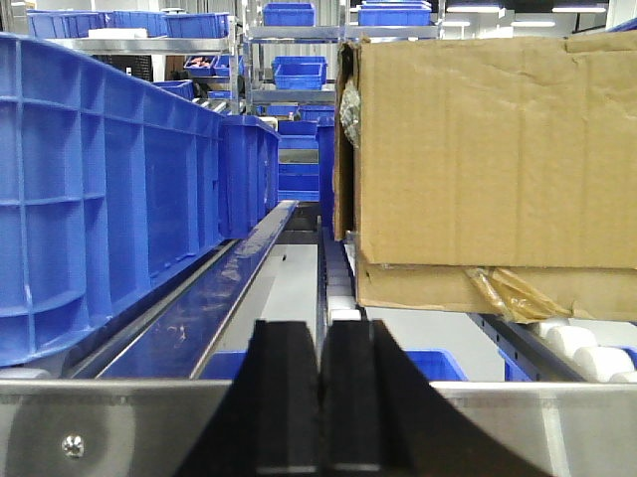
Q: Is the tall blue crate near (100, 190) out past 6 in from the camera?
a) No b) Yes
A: b
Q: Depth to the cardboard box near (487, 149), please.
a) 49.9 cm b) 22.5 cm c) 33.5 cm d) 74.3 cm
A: c
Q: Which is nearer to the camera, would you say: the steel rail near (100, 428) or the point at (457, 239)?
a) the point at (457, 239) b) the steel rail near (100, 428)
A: b
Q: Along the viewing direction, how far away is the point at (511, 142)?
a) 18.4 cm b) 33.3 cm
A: b
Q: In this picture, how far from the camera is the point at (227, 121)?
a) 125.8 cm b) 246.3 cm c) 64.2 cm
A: c
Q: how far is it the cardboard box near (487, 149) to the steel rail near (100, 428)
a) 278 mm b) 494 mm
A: a
